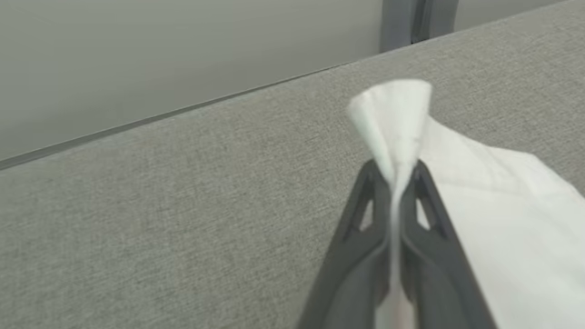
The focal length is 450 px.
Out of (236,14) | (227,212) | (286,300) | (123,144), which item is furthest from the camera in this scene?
(236,14)

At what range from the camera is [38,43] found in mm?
483

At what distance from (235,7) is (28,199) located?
0.31 m

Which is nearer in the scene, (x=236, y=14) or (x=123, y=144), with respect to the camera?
(x=123, y=144)

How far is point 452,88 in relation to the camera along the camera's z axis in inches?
9.34

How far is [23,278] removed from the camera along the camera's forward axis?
0.725 feet

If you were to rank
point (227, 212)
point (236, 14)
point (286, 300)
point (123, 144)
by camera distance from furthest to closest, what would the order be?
point (236, 14) > point (123, 144) > point (227, 212) > point (286, 300)

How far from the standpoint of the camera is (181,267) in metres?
0.21

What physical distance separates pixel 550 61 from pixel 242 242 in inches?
7.89

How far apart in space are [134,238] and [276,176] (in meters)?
0.07

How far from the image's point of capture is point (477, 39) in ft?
0.85

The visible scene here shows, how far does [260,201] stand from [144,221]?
5.2 centimetres

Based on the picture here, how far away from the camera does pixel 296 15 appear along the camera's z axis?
0.52 metres

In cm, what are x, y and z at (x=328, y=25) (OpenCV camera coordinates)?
(4.2, -16.8, 53.5)

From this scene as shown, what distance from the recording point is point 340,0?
509mm

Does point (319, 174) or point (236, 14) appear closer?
point (319, 174)

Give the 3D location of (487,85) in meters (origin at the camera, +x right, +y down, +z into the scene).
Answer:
(0.109, -0.045, 0.235)

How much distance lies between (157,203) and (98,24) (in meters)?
0.32

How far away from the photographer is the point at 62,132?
1.863 feet

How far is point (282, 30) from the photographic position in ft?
1.73

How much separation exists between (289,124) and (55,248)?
0.12 metres

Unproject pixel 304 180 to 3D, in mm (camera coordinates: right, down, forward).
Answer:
(6, 8, 220)
